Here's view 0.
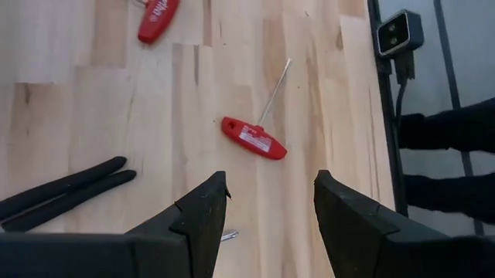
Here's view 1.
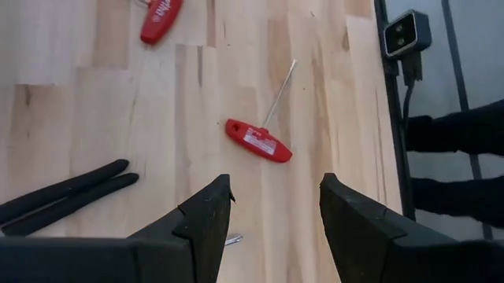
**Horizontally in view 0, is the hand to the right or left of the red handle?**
right

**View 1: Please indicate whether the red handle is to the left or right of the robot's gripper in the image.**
left

